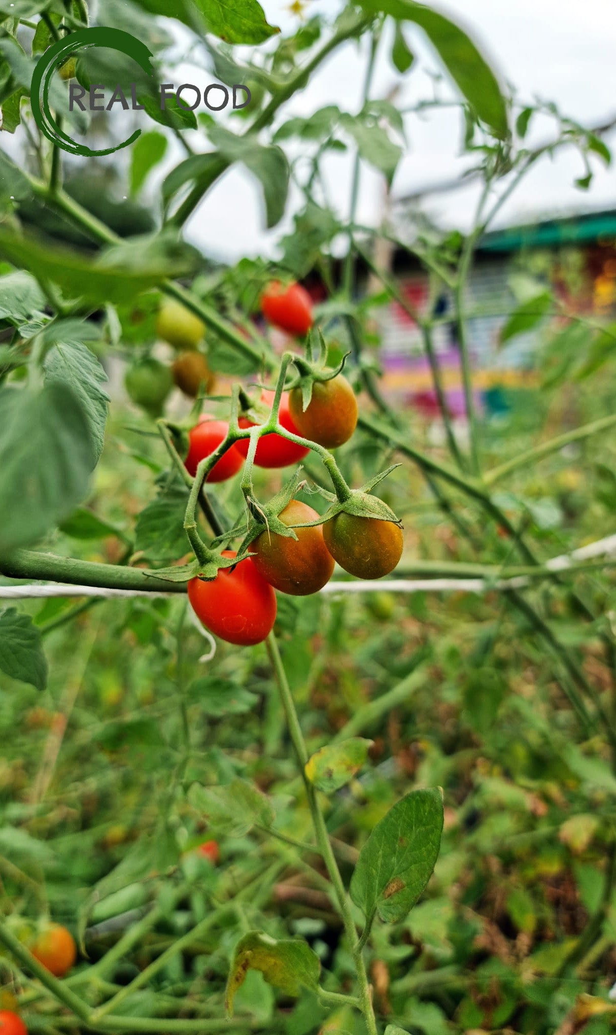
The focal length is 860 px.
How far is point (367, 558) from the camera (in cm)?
26.4
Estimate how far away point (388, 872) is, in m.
0.282
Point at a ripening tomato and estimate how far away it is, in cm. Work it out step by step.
Location: (294, 554)
Opposite edges: (291, 500), (297, 595)
Apparent span = √((297 − 291)² + (595 − 500)²) = 95 px
True span ≈ 3.0 cm
Depth = focal length × true span / apparent span = 860 × 3.0 / 95 = 27.2 cm
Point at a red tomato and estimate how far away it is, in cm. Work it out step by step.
Location: (235, 604)
Opposite edges: (192, 579), (270, 631)
Apparent span = √((270 − 192)² + (631 − 579)²) = 94 px
True span ≈ 3.1 cm
Depth = focal length × true span / apparent span = 860 × 3.1 / 94 = 28.4 cm
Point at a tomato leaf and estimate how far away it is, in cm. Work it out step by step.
Location: (399, 856)
Opposite edges: (370, 917), (433, 788)
Apparent span = √((433 − 370)² + (917 − 788)²) = 144 px
True span ≈ 4.7 cm
Depth = focal length × true span / apparent span = 860 × 4.7 / 144 = 28.1 cm
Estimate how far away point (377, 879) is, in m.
0.285
